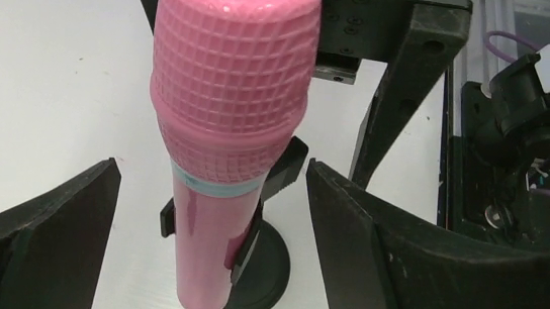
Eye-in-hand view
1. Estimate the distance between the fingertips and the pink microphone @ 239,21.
0.077 metres.
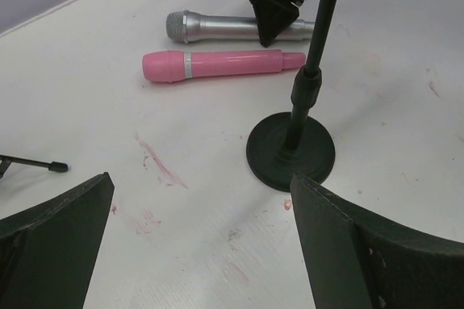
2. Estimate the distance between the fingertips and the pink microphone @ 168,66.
0.342 metres.
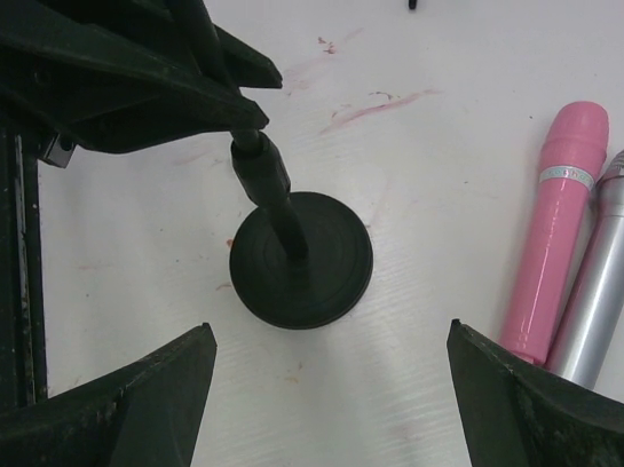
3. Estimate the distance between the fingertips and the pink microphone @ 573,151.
0.266 metres.
